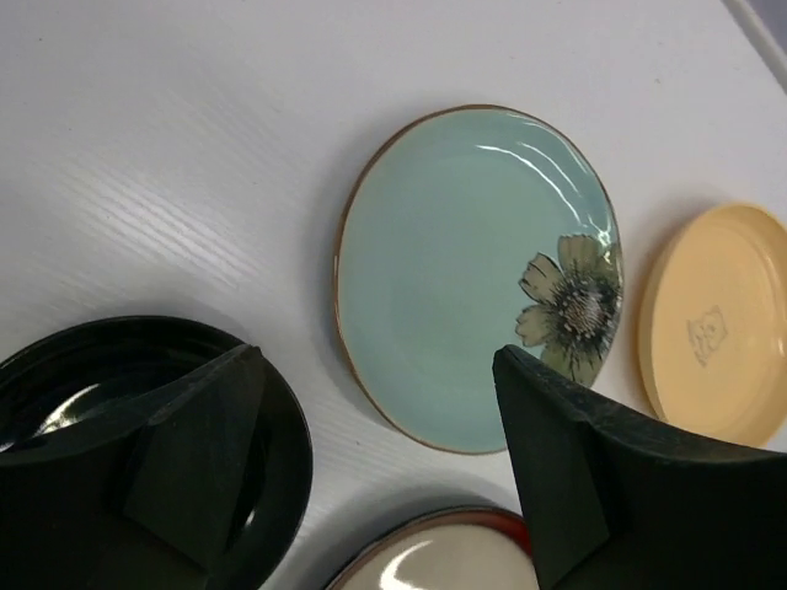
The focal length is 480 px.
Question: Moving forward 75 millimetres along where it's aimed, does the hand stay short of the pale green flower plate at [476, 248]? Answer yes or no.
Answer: yes

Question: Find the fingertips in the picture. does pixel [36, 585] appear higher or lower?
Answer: In the picture, pixel [36, 585] appears lower than the fingertips.

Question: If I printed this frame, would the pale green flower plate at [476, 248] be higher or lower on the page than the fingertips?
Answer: The pale green flower plate at [476, 248] is higher in the frame.

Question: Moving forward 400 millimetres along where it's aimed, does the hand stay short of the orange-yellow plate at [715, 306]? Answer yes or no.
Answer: no

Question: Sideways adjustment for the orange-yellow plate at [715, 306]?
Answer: For the orange-yellow plate at [715, 306]: 267 millimetres to the right.

